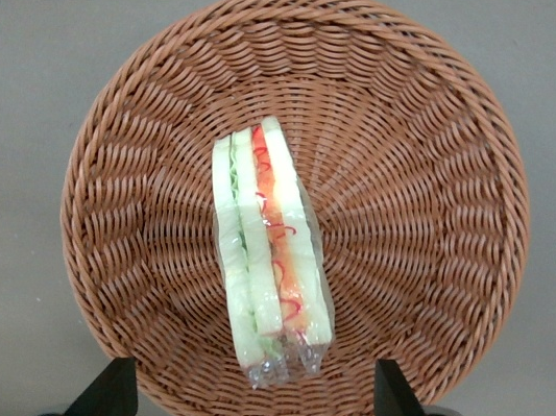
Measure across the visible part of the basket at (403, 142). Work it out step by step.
Real size ≈ 28.9 cm
Opposite edges: (88, 322), (502, 112)
Apparent size = √((502 - 88)² + (322 - 112)²) = 464 px
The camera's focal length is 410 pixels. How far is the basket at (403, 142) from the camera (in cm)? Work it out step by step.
Distance from the camera = focal length × real size / apparent size = 410 × 28.9 / 464 = 25.5 cm
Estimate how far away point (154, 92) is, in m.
0.247
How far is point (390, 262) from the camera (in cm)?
29.5
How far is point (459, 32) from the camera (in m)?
0.280
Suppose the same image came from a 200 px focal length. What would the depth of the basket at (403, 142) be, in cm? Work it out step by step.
Distance from the camera = focal length × real size / apparent size = 200 × 28.9 / 464 = 12.5 cm
